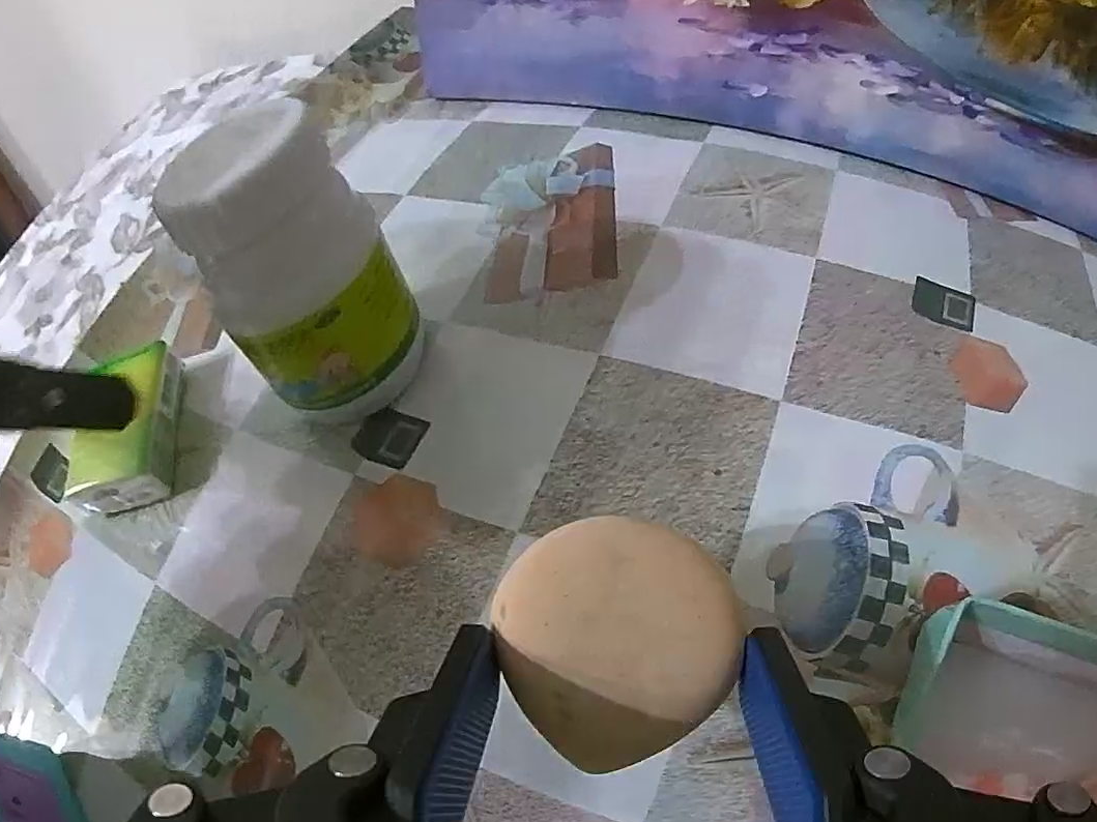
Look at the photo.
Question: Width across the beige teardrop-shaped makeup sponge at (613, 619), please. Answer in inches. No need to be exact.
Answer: 2

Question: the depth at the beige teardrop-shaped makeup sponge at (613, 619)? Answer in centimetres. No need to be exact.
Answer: 11

